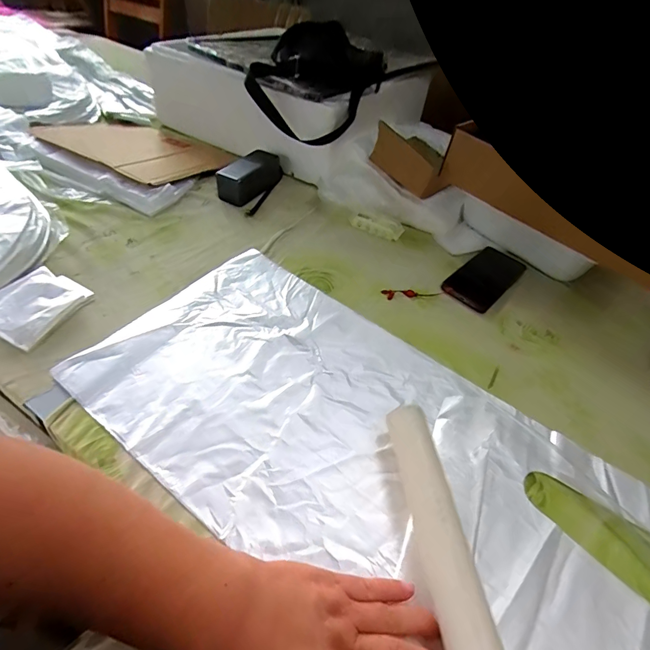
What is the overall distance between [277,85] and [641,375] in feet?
2.354

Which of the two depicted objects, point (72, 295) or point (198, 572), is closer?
point (198, 572)

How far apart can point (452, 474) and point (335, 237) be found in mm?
414

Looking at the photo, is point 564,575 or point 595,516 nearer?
point 564,575

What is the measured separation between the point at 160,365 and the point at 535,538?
1.382 feet

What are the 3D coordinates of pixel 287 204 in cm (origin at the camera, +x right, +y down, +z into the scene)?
(-6.8, -21.8, 69.4)

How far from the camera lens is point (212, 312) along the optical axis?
1.655ft

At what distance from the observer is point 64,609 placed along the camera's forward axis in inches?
8.84

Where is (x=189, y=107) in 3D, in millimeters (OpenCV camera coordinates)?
(-334, -537, 941)

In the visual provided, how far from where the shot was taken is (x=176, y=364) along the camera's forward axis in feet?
1.454

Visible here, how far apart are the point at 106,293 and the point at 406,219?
0.497m

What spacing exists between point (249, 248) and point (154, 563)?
45.1cm

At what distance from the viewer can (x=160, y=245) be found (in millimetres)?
598

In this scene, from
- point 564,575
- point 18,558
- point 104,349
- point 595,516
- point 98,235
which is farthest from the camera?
point 98,235

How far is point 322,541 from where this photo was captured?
33.7 cm

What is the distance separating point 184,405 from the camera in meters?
0.411

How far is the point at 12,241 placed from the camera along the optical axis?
0.512 m

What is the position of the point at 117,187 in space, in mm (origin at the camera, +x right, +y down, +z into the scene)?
(-364, -241, 670)

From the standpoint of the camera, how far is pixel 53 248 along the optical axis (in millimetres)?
561

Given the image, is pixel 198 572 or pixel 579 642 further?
pixel 579 642

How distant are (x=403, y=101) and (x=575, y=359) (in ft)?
2.114

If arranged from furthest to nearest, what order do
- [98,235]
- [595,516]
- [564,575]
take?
1. [98,235]
2. [595,516]
3. [564,575]

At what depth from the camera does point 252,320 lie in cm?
50.6
